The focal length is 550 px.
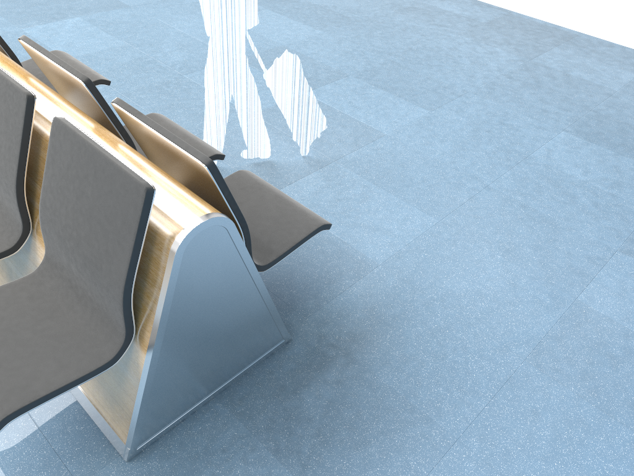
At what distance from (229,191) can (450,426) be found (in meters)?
1.12

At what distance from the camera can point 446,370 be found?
211cm

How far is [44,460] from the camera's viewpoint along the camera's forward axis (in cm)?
174

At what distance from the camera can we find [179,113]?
3.51m

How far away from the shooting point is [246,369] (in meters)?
2.02

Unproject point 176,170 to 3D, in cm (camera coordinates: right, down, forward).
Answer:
(-45, -22, 175)

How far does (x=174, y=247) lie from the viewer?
1434 millimetres

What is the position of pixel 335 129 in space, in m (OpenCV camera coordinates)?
(0.12, -0.69, 3.49)

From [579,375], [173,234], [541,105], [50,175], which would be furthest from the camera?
[541,105]

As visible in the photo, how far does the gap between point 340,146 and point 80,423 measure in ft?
6.94

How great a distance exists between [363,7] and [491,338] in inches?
162

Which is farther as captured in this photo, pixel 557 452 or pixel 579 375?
pixel 579 375

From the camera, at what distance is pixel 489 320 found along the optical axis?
7.63ft

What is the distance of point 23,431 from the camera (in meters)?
1.80

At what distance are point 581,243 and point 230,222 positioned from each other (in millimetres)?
2006

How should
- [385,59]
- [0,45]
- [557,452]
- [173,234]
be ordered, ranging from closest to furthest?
1. [173,234]
2. [557,452]
3. [0,45]
4. [385,59]

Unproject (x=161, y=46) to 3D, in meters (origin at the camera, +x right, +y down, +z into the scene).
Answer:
(-1.22, -1.51, 4.31)

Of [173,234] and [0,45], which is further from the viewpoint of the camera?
[0,45]

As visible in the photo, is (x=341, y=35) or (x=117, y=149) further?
(x=341, y=35)

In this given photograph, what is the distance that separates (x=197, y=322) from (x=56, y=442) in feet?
2.11

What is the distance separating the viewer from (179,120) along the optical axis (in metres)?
3.44

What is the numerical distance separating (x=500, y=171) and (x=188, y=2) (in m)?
3.47

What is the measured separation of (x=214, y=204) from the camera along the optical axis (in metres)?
1.73
